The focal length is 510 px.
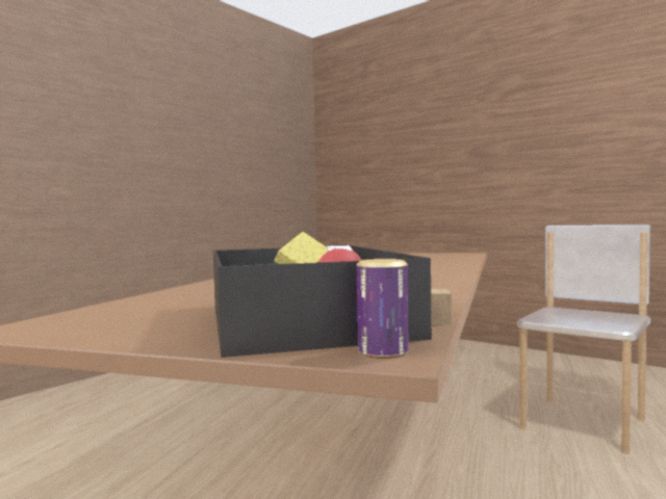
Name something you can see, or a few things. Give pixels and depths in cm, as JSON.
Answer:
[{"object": "can", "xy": [382, 308], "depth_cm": 63.5}, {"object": "sponge", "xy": [301, 251], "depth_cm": 83.7}]

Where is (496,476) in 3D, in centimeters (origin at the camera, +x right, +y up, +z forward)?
(56.7, -78.7, 175.3)

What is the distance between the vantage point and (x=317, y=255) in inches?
33.42

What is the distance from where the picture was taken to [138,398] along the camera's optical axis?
102.76 inches

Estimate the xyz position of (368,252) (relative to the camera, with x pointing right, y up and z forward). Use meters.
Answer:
(0.070, -0.005, 0.989)

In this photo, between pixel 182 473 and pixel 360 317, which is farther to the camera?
pixel 182 473

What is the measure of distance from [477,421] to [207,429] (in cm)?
117.9

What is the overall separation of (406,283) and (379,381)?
0.440 feet

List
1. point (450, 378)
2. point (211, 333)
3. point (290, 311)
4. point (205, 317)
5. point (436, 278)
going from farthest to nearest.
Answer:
1. point (450, 378)
2. point (436, 278)
3. point (205, 317)
4. point (211, 333)
5. point (290, 311)

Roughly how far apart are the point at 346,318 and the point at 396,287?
103 millimetres

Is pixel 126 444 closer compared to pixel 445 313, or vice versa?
pixel 445 313

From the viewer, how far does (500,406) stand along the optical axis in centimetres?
239.1

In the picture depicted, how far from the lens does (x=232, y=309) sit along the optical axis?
664mm

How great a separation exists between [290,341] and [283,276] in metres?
0.090

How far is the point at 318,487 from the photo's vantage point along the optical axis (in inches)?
67.30

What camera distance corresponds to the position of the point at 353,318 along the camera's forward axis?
2.316 ft

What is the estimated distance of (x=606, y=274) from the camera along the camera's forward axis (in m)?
2.253

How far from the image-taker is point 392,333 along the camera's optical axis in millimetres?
638
